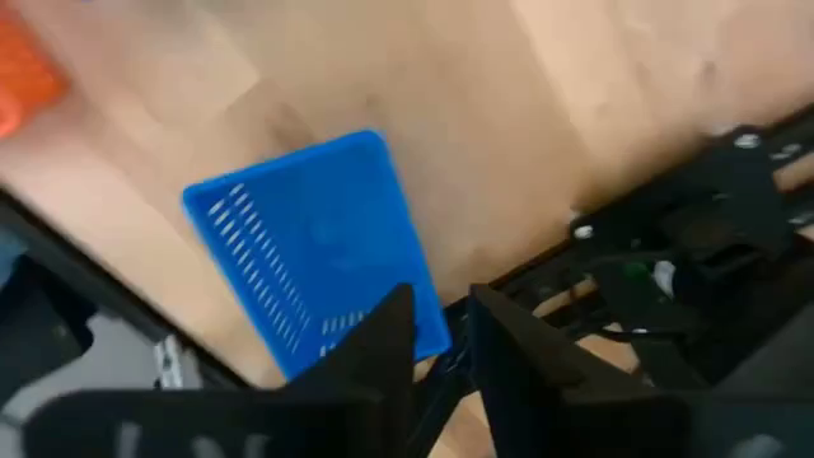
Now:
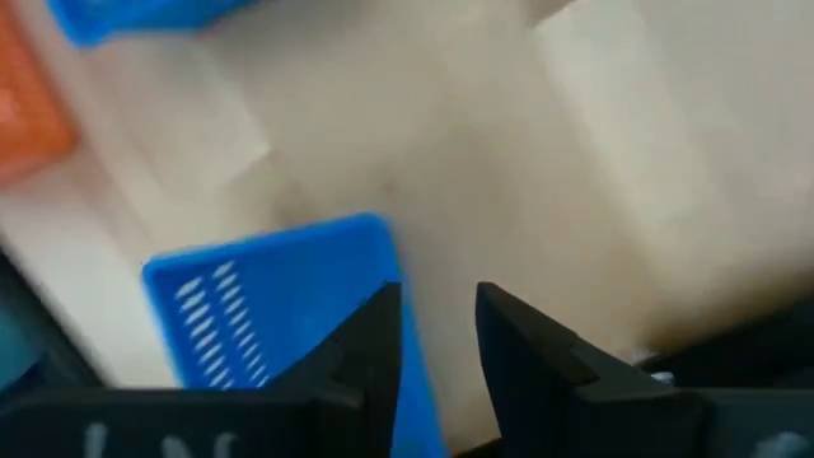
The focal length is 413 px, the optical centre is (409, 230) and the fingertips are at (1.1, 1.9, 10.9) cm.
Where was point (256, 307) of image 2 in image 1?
[269, 218]
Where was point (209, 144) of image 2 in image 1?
[200, 78]
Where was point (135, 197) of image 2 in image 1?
[133, 131]
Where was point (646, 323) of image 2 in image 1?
[579, 190]
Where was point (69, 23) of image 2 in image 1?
out of view
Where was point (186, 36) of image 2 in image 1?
out of view
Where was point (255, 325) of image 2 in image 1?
[270, 232]
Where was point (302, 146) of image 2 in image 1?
[290, 75]
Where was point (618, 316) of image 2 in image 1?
[558, 187]
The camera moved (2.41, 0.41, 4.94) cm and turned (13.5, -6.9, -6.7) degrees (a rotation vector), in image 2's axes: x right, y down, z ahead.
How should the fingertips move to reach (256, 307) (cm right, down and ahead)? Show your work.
Same point in image 1: (269, 218)
Lens distortion: small
Corrected for the turn = (269, 218) rotated by (-13.5, 6.9, 6.7) degrees = (317, 302)
Disparity in x = 317 − 256 = 61 px
Pixels from centre = 317 − 409 = -92 px
Depth = (focal length × move right − pixels from centre × move ahead) / disparity = (413 × 2.41 − (-92) × 4.94) / 61 = (995.33 − (-454.48)) / 61 = 1449.81 / 61 = 23.8 cm
Right of the camera = (x − centre x) × depth / focal length = (256 − 409) × 23.8 / 413 = -8.8 cm
Down from the camera = (y − centre y) × depth / focal length = (307 − 230) × 23.8 / 413 = 4.4 cm
Offset = (right, down, depth) − fingertips = (-8.8, 4.4, 23.8) − (1.1, 1.9, 10.9) = (-9.9, 2.5, 12.9) cm
Is that point where the fingertips would close? no
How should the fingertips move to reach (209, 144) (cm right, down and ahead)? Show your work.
Same point in image 1: (200, 78)
Lens distortion: small
Corrected for the turn = (200, 78) rotated by (-13.5, 6.9, 6.7) degrees = (281, 168)
Disparity in x = 281 − 209 = 72 px
Pixels from centre = 281 − 409 = -128 px
Depth = (focal length × move right − pixels from centre × move ahead) / disparity = (413 × 2.41 − (-128) × 4.94) / 72 = (995.33 − (-632.32)) / 72 = 1627.65 / 72 = 22.6 cm
Right of the camera = (x − centre x) × depth / focal length = (209 − 409) × 22.6 / 413 = -10.9 cm
Down from the camera = (y − centre y) × depth / focal length = (144 − 230) × 22.6 / 413 = -4.7 cm
Offset = (right, down, depth) − fingertips = (-10.9, -4.7, 22.6) − (1.1, 1.9, 10.9) = (-12.0, -6.6, 11.7) cm
Is that point where the fingertips would close? no
